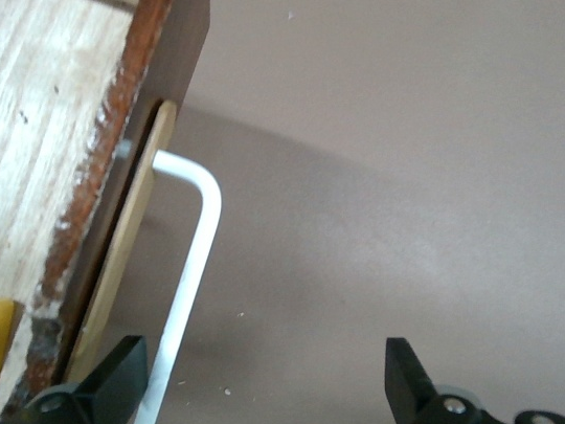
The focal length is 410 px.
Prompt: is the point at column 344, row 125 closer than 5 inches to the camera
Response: No.

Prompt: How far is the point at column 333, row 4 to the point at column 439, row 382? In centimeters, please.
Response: About 31.1 centimeters.

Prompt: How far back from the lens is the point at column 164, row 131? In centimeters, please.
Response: About 15.3 centimeters.

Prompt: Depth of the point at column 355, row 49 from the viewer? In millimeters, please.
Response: About 328 millimeters.

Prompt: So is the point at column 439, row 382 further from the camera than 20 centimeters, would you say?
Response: Yes.

